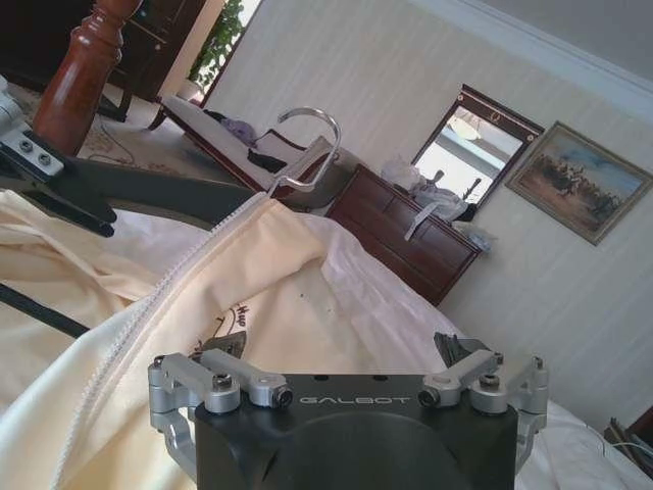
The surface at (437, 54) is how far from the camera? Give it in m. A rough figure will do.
Approximately 3.51 metres.
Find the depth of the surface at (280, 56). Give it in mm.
That's 4153 millimetres.
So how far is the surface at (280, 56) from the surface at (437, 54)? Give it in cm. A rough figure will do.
My estimate is 161 centimetres.
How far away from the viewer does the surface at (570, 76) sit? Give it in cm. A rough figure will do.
It's roughly 310 centimetres from the lens.
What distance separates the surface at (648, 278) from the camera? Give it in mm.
Its depth is about 2896 millimetres.
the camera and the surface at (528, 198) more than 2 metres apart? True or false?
true
